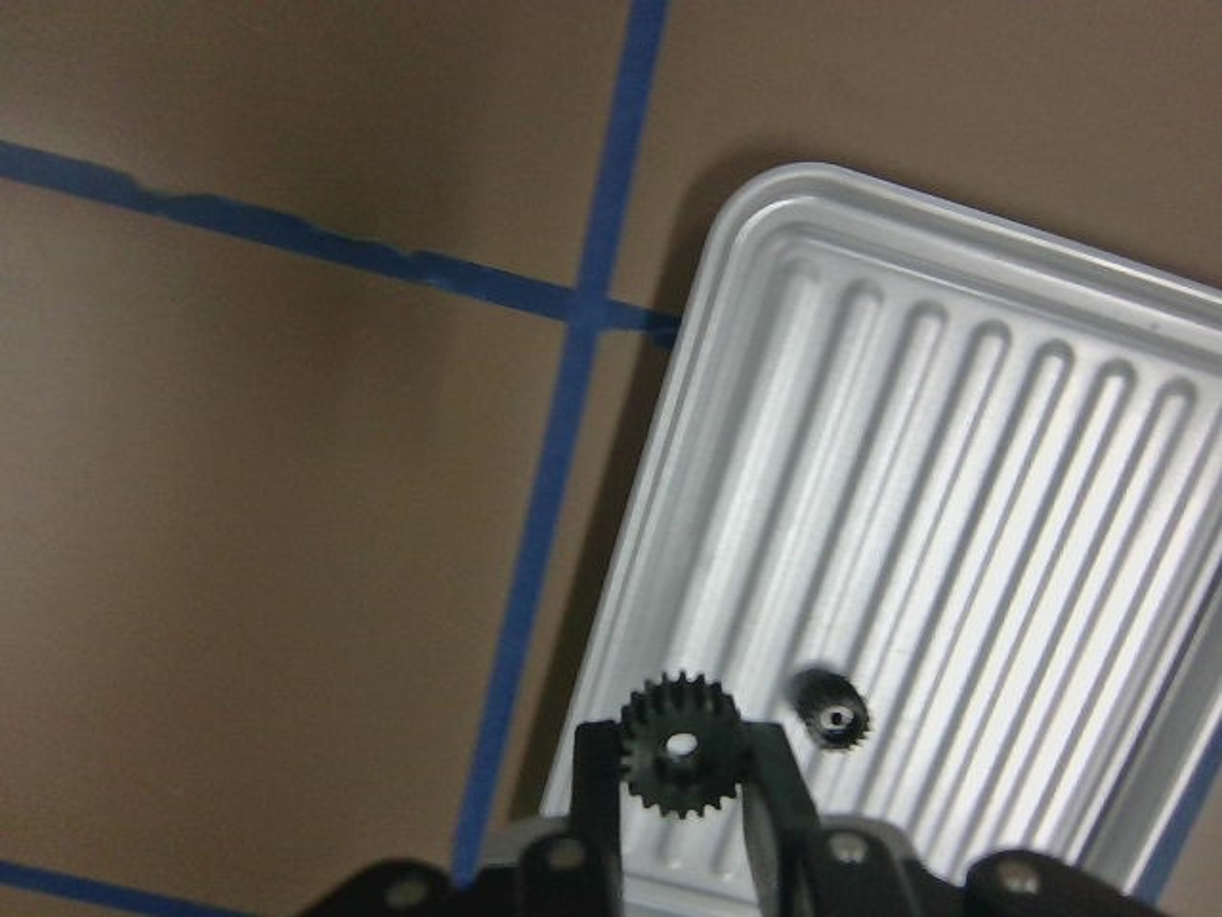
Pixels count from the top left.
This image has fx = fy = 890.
- How far should the jaws open to grab the small dark bearing gear at (680, 726)?
- 0.8 inches
- Report the depth value at the blue tape at (23, 877).
- 12.2 inches
